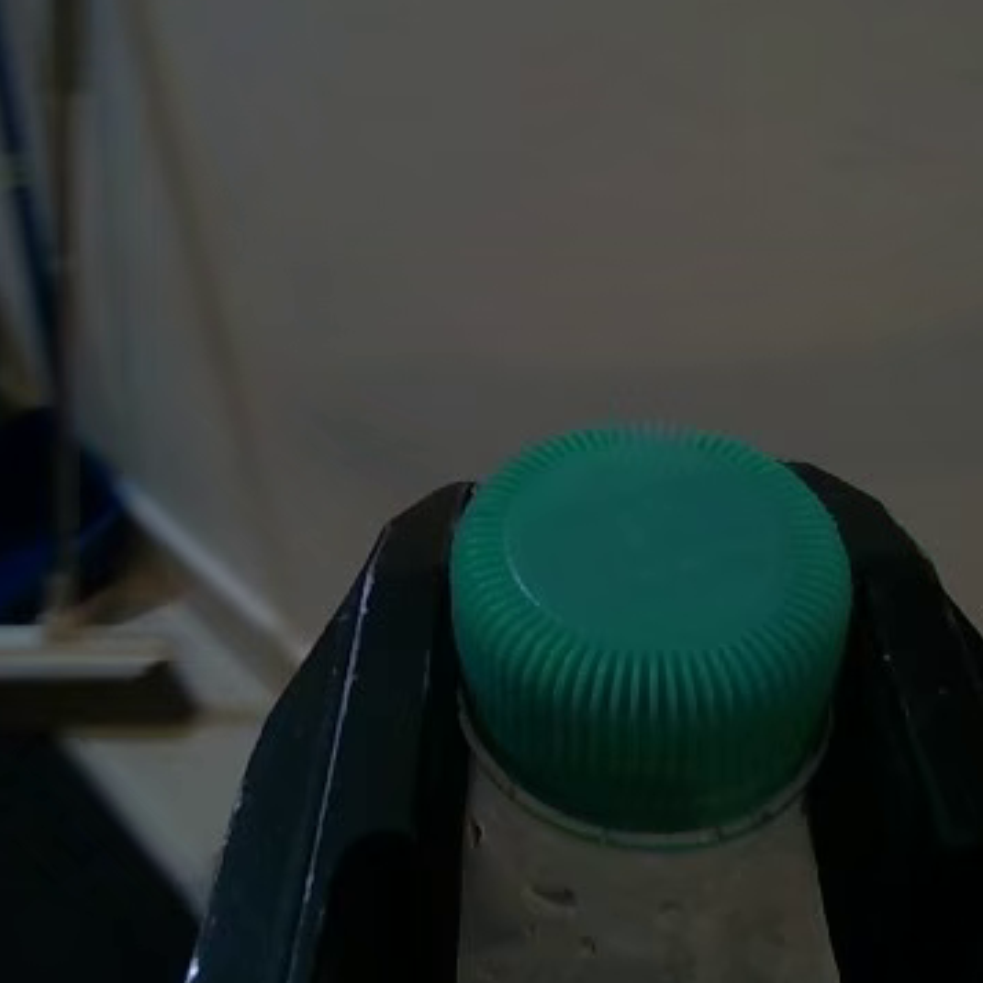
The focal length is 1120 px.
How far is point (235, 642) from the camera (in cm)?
109.5
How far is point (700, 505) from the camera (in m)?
0.08
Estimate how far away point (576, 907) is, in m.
0.08
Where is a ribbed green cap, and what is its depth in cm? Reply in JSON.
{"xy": [651, 582], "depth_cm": 7.2}
